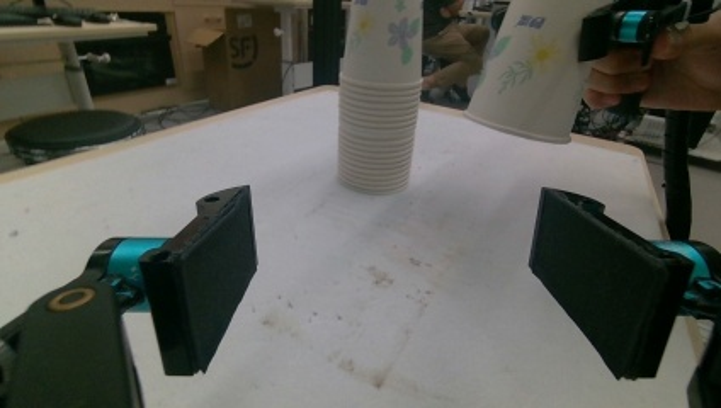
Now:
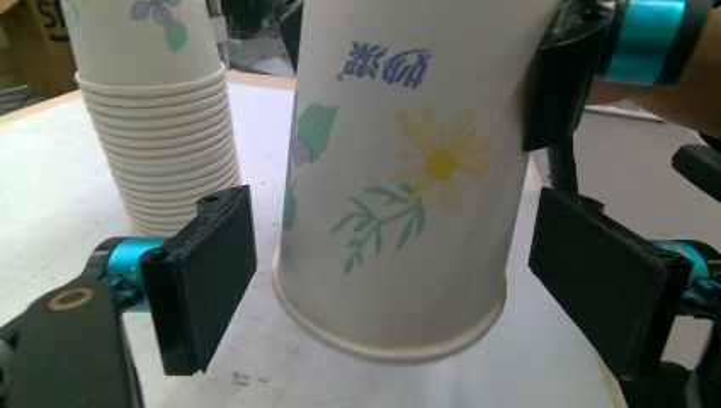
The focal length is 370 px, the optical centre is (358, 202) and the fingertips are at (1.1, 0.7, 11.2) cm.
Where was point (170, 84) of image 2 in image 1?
[396, 84]
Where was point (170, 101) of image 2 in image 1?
[393, 94]
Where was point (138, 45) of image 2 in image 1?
[386, 59]
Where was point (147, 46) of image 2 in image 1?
[390, 60]
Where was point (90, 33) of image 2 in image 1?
[363, 51]
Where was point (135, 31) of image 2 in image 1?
[387, 52]
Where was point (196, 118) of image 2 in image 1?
[403, 106]
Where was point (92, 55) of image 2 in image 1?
[359, 63]
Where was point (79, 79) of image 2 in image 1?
[343, 76]
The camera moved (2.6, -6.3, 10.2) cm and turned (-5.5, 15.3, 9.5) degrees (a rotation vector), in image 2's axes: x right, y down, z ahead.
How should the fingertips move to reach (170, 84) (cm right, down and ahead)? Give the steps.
Match in image 1: (396, 84)
Lens distortion: small
Corrected for the turn = (396, 84) rotated by (5.5, -15.3, -9.5) degrees = (272, 45)
Parallax in x = 272 - 170 = 102 px
Pixels from centre = 272 - 358 = -86 px
Depth = (focal length * move right - pixels from centre * move ahead) / parallax = (370 * 2.6 - (-86) * 10.2) / 102 = (962 - (-877.2)) / 102 = 1839.2 / 102 = 18.0 cm
Right of the camera = (x - centre x) * depth / focal length = (170 - 358) * 18.0 / 370 = -9.1 cm
Down from the camera = (y - centre y) * depth / focal length = (84 - 202) * 18.0 / 370 = -5.7 cm
From the fingertips = (right, down, depth) - fingertips = (-9.1, -5.7, 18.0) - (1.1, 0.7, 11.2) = (-10.2, -6.4, 6.8) cm
Between the fingers? no
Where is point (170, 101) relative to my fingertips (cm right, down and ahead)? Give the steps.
Match in image 1: (393, 94)
Lens distortion: small
Corrected for the turn = (393, 94) rotated by (5.5, -15.3, -9.5) degrees = (271, 56)
Parallax in x = 271 - 170 = 101 px
Pixels from centre = 271 - 358 = -87 px
Depth = (focal length * move right - pixels from centre * move ahead) / parallax = (370 * 2.6 - (-87) * 10.2) / 101 = (962 - (-887.4)) / 101 = 1849.4 / 101 = 18.3 cm
Right of the camera = (x - centre x) * depth / focal length = (170 - 358) * 18.3 / 370 = -9.3 cm
Down from the camera = (y - centre y) * depth / focal length = (101 - 202) * 18.3 / 370 = -5.0 cm
From the fingertips = (right, down, depth) - fingertips = (-9.3, -5.0, 18.3) - (1.1, 0.7, 11.2) = (-10.4, -5.7, 7.1) cm
Between the fingers? no
